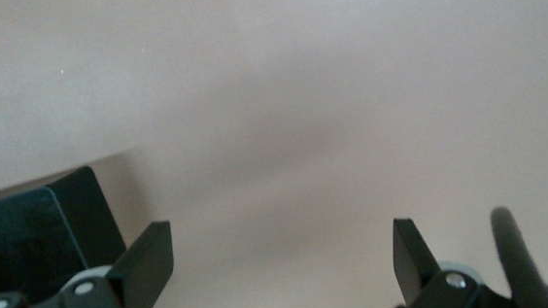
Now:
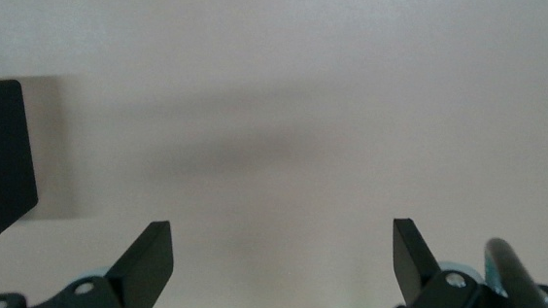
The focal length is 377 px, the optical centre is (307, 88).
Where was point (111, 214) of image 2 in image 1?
[210, 271]
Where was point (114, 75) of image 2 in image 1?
[177, 137]
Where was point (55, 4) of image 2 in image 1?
[103, 83]
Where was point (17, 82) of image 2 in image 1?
[89, 167]
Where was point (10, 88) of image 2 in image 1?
[85, 177]
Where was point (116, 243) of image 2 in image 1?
[222, 298]
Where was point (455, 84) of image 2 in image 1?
[529, 53]
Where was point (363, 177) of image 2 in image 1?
[455, 174]
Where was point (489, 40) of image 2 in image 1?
out of view
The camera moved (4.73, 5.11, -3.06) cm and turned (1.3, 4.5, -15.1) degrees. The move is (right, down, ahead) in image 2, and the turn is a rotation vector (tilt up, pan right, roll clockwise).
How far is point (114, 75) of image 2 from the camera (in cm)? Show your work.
In image 1: (177, 137)
Lens distortion: small
With the camera's turn undone = (177, 137) rotated by (-1.3, -4.5, 15.1) degrees = (133, 107)
Disparity in y = 107 - 75 = 32 px
Pixels from centre = 107 - 88 = 19 px
Depth = (focal length * move down - pixels from centre * move ahead) / disparity = (377 * 5.11 - 19 * (-3.06)) / 32 = (1926.47 - (-58.14)) / 32 = 1984.61 / 32 = 62.0 cm
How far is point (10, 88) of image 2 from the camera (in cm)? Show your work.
In image 1: (85, 177)
Lens distortion: small
With the camera's turn undone = (85, 177) rotated by (-1.3, -4.5, 15.1) degrees = (24, 122)
Disparity in y = 122 - 88 = 34 px
Pixels from centre = 122 - 88 = 34 px
Depth = (focal length * move down - pixels from centre * move ahead) / disparity = (377 * 5.11 - 34 * (-3.06)) / 34 = (1926.47 - (-104.04)) / 34 = 2030.51 / 34 = 59.7 cm
